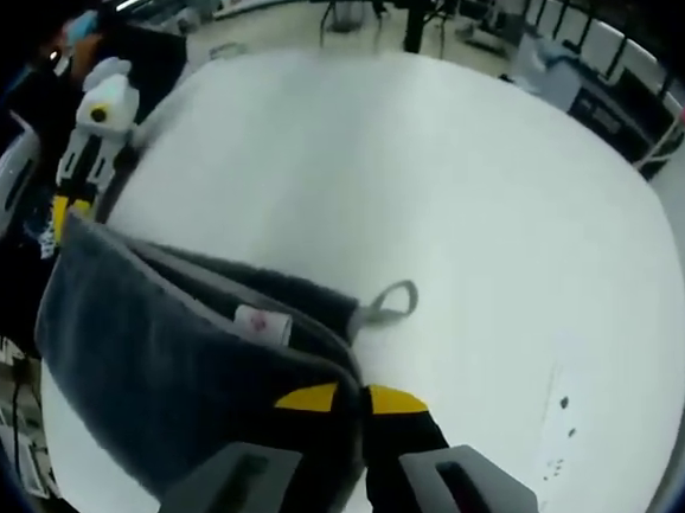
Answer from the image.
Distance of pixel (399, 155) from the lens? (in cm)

Maybe 20.4 cm.

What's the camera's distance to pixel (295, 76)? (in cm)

Pixel (295, 76) sits about 27.9 cm away.

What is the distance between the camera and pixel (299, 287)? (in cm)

About 15.2 cm from the camera.

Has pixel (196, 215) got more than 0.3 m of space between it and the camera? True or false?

false

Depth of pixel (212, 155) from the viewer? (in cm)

Close to 21.6 cm.

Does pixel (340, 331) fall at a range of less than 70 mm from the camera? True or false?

false

